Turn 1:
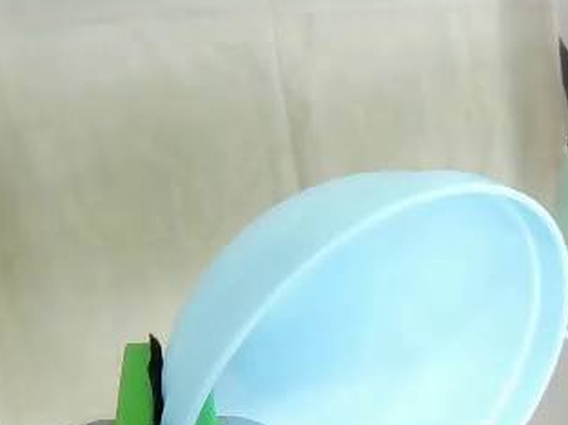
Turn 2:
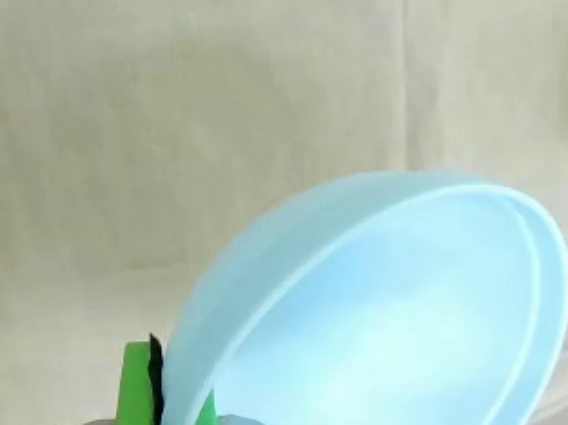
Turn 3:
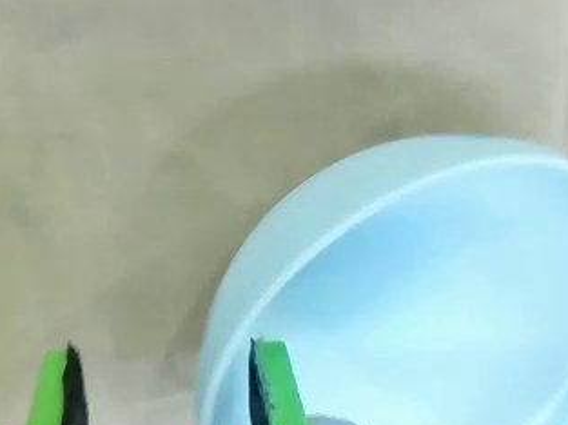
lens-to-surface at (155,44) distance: 13.4 cm
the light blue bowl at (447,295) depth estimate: 17.3 cm
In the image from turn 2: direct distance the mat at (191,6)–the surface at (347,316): 11.5 cm
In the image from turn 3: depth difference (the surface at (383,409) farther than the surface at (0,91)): 5.8 cm
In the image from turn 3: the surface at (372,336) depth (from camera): 17.8 cm
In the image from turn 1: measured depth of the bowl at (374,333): 18.0 cm
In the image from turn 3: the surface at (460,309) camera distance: 17.4 cm
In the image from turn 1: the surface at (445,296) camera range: 17.8 cm
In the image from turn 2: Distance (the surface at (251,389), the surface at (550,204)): 21.1 cm
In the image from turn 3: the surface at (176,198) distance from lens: 15.2 cm
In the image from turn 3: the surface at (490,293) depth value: 17.1 cm
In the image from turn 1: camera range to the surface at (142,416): 12.3 cm
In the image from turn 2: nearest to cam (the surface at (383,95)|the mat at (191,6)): the mat at (191,6)
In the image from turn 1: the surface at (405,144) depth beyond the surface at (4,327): 7.6 cm
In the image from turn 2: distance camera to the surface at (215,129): 23.6 cm
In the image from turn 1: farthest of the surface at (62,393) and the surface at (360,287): the surface at (62,393)
